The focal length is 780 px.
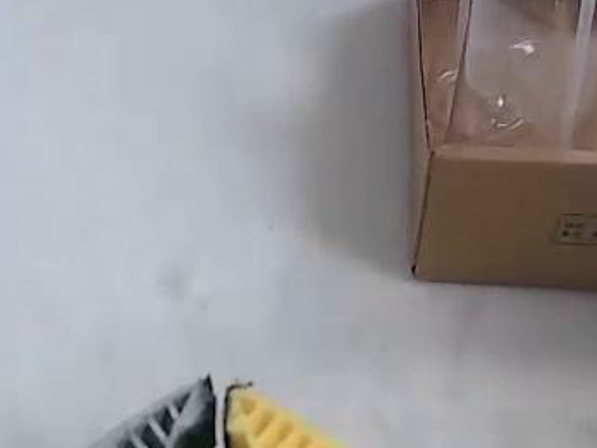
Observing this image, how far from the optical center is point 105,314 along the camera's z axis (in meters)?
0.246

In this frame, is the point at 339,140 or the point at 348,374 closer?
the point at 348,374

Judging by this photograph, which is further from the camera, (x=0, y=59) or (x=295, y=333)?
(x=0, y=59)

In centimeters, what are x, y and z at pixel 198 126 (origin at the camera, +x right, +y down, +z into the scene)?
(-3.8, -3.7, 29.9)

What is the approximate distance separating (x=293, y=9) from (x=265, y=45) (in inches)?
1.08

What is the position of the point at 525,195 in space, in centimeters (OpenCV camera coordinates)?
(6.3, -0.8, 21.9)

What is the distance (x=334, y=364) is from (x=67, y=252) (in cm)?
10.0

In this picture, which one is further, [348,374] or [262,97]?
[262,97]

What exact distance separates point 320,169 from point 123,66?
100 millimetres

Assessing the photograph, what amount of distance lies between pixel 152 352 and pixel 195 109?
0.110 m

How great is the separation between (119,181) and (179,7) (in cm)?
10.4

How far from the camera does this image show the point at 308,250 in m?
0.259

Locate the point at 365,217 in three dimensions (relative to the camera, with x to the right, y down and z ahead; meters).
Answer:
(0.023, -0.002, 0.271)

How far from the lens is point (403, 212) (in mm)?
274

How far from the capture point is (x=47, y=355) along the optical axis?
23.8cm

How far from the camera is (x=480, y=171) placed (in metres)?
0.213

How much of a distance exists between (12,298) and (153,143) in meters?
0.078

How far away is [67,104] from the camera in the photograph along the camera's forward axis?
12.22 inches

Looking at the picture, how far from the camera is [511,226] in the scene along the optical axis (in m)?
0.229

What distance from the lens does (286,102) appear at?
1.004 feet

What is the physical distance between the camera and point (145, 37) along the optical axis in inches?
13.08
